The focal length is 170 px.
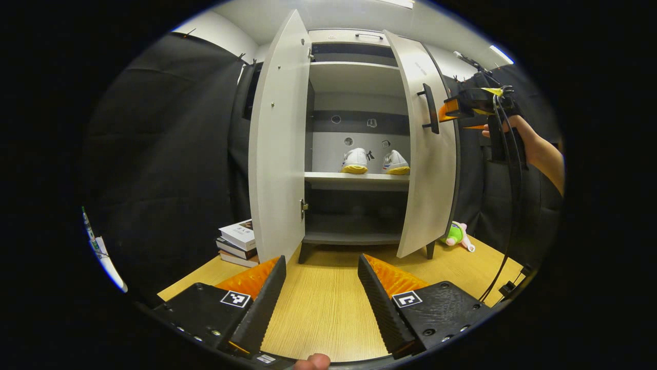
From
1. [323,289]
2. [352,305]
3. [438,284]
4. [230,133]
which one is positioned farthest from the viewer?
[230,133]

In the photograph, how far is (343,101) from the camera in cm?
64.4

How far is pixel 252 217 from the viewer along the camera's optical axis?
20.4 centimetres

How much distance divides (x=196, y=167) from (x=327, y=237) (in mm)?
706

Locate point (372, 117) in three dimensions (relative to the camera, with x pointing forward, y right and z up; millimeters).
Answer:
(646, 201, 351)

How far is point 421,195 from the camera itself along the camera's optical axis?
0.999 feet

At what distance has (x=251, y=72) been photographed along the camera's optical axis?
804mm

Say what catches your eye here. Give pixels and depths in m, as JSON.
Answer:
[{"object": "shoe cabinet", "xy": [354, 77], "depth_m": 0.481}, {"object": "door handle", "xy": [431, 107], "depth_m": 0.254}]

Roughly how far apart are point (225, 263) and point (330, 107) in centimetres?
82.4

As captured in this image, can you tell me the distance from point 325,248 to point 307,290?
24.3cm

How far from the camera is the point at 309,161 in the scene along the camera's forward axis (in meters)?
0.605

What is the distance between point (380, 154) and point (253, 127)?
59.1 cm

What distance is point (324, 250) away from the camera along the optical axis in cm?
56.9

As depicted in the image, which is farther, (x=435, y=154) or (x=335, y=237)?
(x=335, y=237)

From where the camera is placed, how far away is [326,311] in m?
0.268

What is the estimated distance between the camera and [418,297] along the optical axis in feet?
0.202

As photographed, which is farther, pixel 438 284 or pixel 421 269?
pixel 421 269

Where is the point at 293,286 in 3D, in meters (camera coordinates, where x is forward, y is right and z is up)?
(0.357, -0.091, -0.298)
